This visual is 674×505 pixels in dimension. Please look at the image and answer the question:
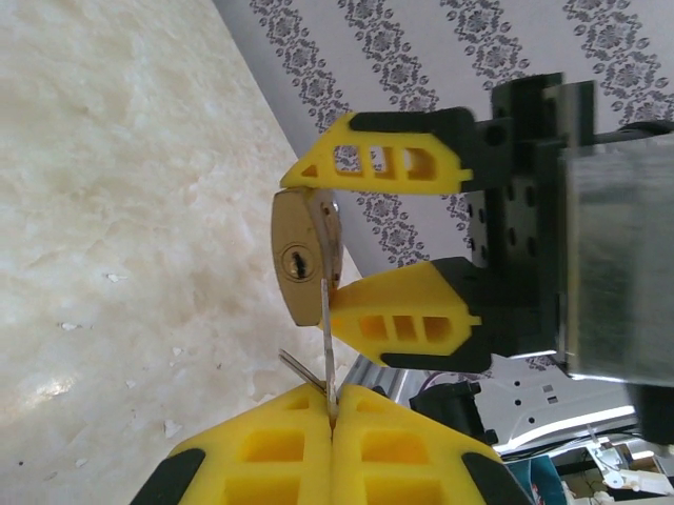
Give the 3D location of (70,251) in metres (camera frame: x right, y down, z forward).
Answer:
(-0.178, -0.003, 0.281)

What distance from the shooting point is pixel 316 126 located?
2.417 ft

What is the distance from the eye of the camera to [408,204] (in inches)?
28.28

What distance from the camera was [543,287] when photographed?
130 millimetres

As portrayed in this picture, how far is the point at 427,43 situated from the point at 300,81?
0.221 metres

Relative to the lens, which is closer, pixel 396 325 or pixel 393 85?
pixel 396 325

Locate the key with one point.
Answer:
(328,337)

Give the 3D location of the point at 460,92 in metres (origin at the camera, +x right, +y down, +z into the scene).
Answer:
(0.206, -0.259, 0.649)

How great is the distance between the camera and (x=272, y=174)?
592mm

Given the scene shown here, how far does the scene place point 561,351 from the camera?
0.139 m

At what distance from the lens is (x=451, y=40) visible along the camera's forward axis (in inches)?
25.01

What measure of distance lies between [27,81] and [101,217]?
0.117 metres

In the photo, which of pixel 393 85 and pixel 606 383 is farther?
pixel 393 85

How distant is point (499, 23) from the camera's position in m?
0.609

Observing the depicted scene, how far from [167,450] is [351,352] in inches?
12.40

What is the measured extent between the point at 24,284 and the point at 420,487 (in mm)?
274

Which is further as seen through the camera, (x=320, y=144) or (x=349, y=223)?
(x=349, y=223)

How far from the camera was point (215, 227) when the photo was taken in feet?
1.406
